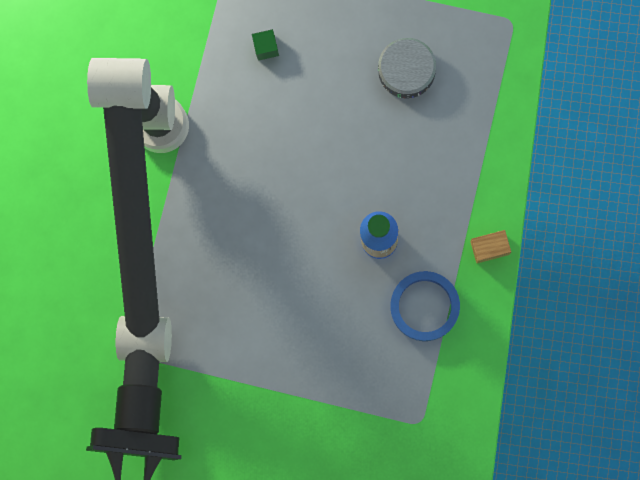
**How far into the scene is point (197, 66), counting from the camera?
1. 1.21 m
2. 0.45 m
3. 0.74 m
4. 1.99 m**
4

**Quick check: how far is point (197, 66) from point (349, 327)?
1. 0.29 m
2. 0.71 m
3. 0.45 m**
3

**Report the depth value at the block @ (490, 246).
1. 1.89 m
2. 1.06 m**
1

